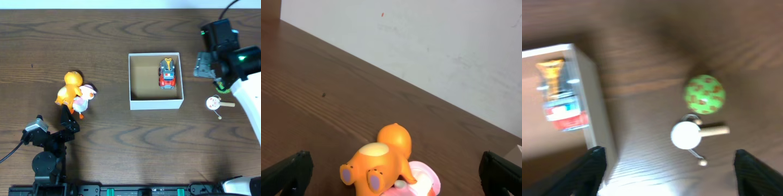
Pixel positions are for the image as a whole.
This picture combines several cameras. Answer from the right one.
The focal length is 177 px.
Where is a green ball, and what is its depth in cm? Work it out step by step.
Location: (705, 93)
Endpoints: (684, 94), (725, 94)
Span in the image = 725 - 684 = 41 px
True span ≈ 6.7 cm
Depth = focal length * true span / span in the image = 177 * 6.7 / 41 = 28.9 cm
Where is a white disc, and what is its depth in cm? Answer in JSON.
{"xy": [685, 135], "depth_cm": 32.6}
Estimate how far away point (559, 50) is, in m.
0.225
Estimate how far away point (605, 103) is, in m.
0.317
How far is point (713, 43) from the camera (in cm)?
34.6
